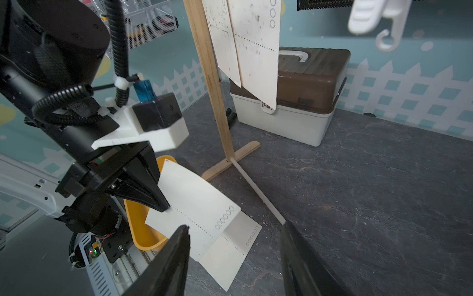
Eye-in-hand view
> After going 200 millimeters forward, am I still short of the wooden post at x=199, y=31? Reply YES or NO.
YES
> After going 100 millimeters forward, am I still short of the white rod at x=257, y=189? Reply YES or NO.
YES
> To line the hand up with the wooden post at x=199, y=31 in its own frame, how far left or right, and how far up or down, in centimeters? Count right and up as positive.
(-5.9, 12.1)
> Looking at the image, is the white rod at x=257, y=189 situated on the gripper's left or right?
right
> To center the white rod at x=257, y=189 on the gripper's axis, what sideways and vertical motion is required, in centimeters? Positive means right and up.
(6.3, -21.4)
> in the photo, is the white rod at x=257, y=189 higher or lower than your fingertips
higher
